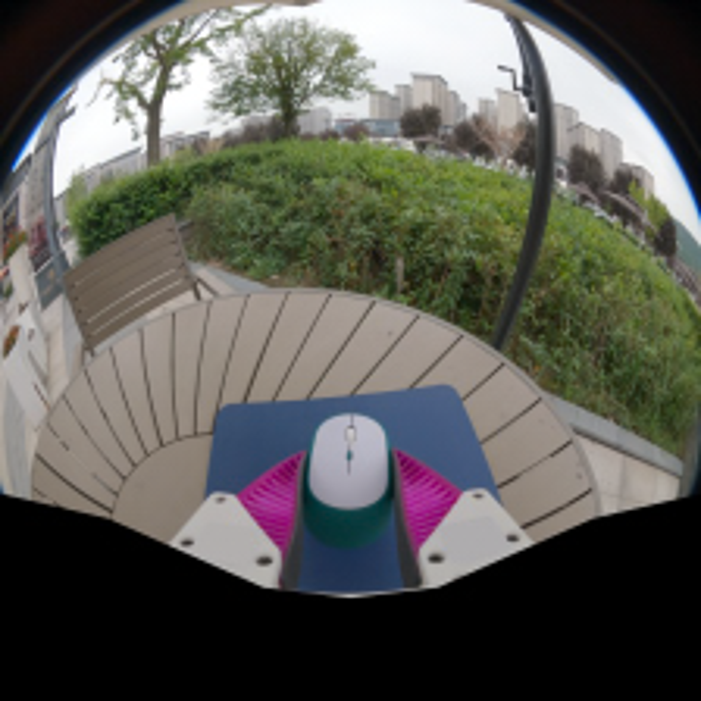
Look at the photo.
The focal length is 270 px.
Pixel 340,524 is nine centimetres above the table.
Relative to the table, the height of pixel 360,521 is nine centimetres.
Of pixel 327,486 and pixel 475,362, pixel 475,362 is lower.
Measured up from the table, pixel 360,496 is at ten centimetres.
